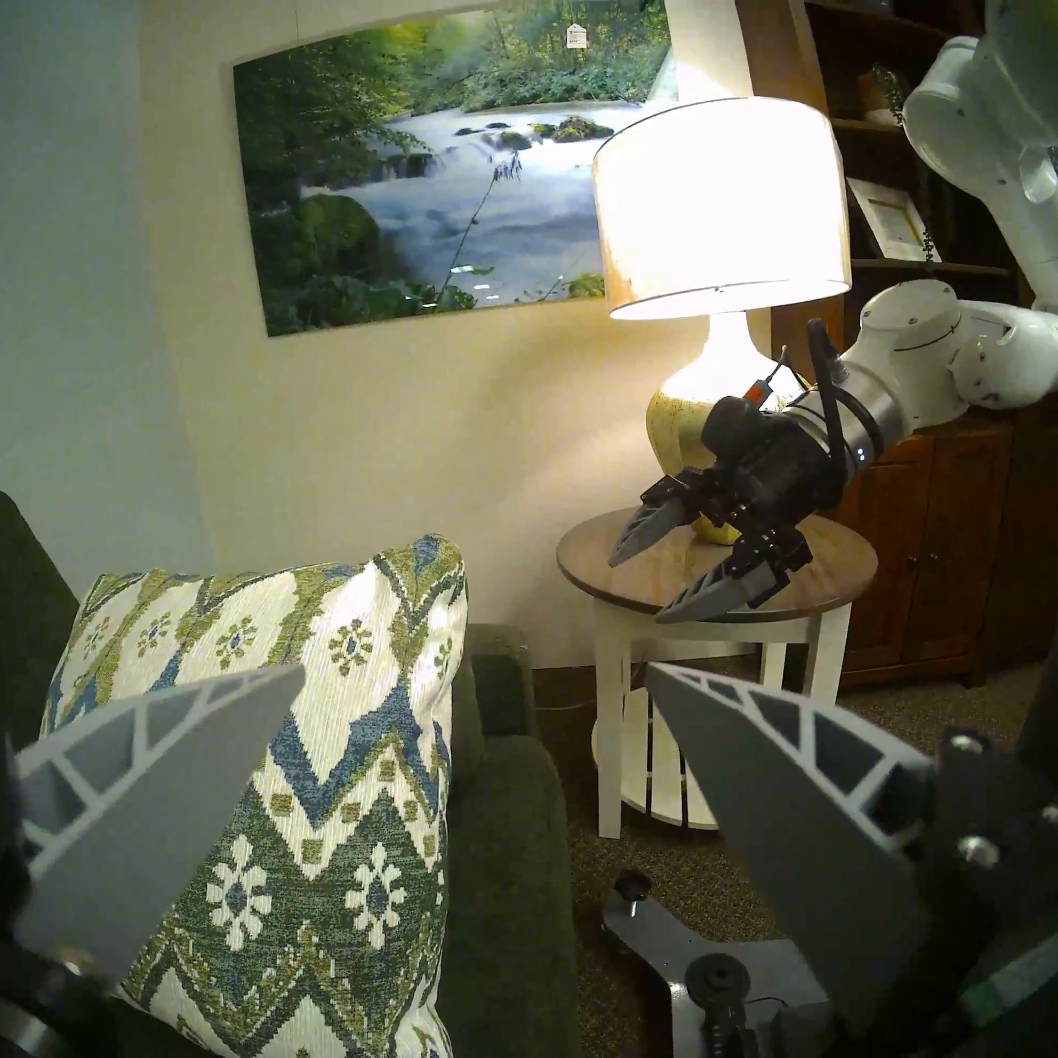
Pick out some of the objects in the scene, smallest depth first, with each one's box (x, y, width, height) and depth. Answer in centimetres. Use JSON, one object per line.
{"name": "table lamp", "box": [593, 97, 258, 377], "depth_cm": 68.3}
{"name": "potted plant", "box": [857, 63, 48, 63], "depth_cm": 85.9}
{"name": "white picture frame", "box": [846, 178, 96, 85], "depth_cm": 101.2}
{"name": "round wooden side table", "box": [557, 508, 320, 330], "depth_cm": 113.4}
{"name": "waterfall landscape picture", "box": [234, 0, 443, 336], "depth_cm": 127.0}

